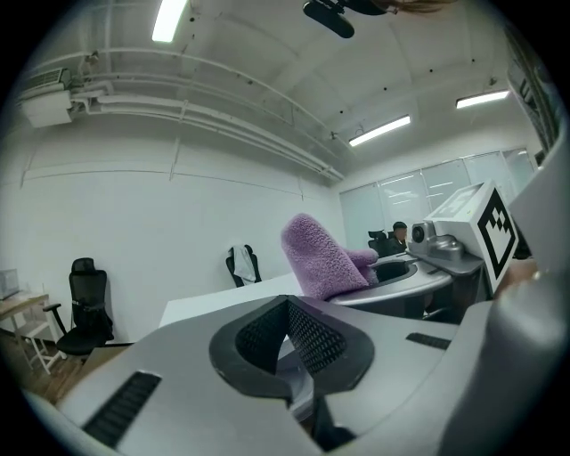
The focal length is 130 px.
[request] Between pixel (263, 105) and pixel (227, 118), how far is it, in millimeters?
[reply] 971 millimeters.
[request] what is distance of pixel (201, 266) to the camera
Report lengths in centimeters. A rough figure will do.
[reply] 151 centimeters.
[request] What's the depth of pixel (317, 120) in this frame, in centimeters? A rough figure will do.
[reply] 195 centimeters.
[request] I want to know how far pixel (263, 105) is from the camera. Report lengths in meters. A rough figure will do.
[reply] 1.87 meters.
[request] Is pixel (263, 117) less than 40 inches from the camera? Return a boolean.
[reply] False
